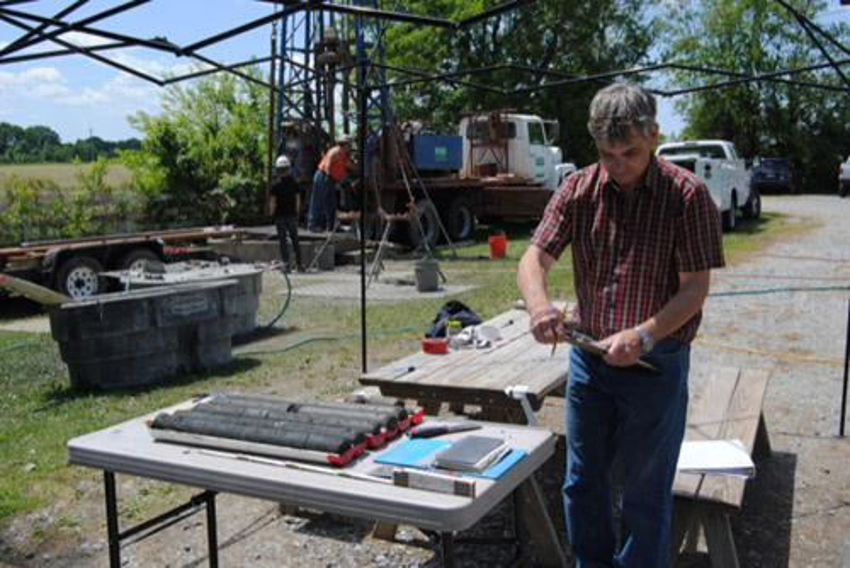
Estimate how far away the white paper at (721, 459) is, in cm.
347.7
